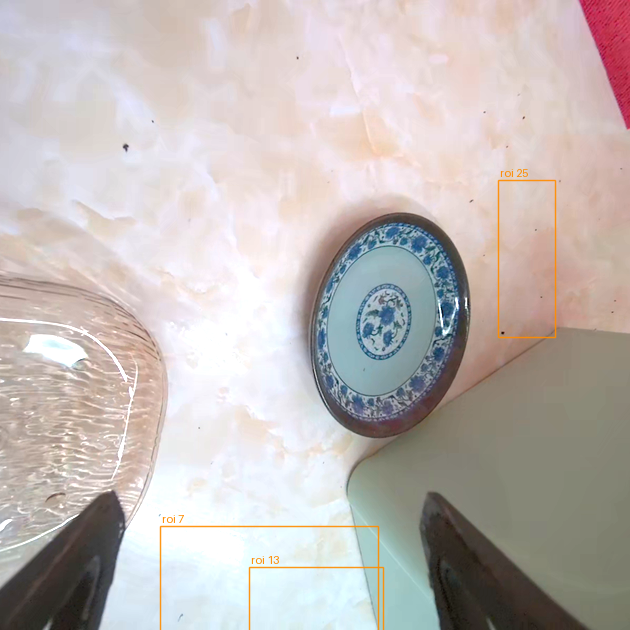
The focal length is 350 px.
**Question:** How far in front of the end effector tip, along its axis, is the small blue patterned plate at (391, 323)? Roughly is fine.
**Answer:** 174mm or so.

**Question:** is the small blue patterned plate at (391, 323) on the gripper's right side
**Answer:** yes

